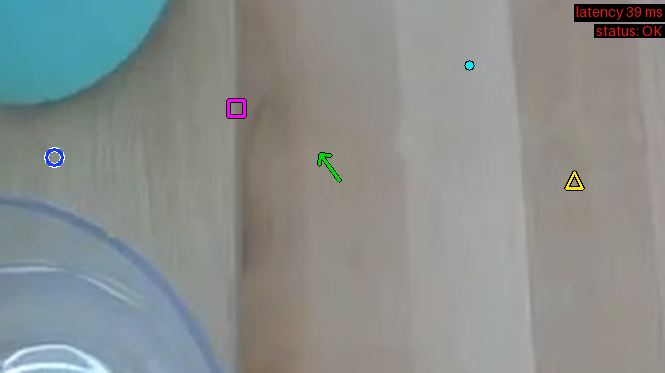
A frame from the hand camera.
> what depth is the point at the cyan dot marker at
37.7 cm
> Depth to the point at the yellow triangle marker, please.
36.2 cm
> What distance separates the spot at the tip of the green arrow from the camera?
36.5 cm
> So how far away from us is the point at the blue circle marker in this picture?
21.0 cm
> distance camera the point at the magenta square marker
21.6 cm
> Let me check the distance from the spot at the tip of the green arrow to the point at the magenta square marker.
15.1 cm
